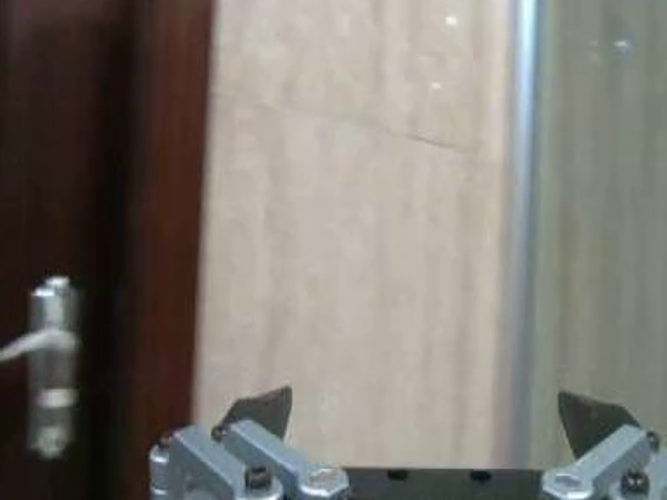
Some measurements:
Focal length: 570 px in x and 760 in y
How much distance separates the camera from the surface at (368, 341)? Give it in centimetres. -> around 83.3 centimetres
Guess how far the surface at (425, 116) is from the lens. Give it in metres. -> around 0.885 metres
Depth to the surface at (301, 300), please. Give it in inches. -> around 30.9 inches
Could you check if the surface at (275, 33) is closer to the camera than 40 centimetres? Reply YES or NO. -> NO
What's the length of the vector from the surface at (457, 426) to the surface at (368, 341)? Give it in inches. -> around 8.1 inches
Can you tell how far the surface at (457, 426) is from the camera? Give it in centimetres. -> around 91.3 centimetres
